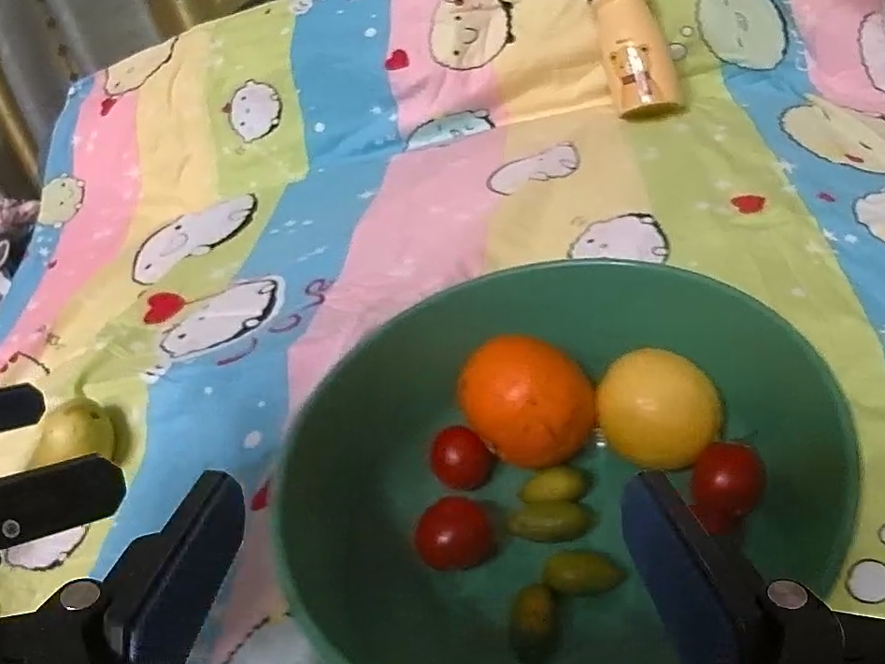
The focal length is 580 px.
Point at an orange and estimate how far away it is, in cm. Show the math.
Pixel: (521, 393)
Opposite edges: (480, 347), (576, 452)
Size in the image = √((576 - 480)² + (452 - 347)²) = 142 px
Actual size ≈ 6.2 cm
Distance = focal length · actual size / size in the image = 580 · 6.2 / 142 = 25.3 cm
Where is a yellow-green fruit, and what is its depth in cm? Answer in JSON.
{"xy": [78, 426], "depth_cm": 33.5}
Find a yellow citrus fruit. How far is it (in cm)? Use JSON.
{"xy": [661, 414], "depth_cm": 22.4}
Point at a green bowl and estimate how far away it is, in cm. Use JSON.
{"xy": [417, 638], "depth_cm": 20.4}
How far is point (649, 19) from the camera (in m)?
0.470
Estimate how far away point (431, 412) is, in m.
0.278
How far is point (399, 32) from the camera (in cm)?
58.0
